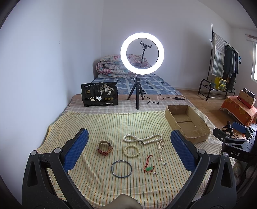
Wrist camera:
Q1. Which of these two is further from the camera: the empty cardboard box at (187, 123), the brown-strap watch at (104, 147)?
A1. empty cardboard box

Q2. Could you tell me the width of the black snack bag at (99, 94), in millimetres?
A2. 147

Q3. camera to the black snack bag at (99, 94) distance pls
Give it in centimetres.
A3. 60.5

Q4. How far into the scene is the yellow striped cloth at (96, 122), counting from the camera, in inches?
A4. 18.8

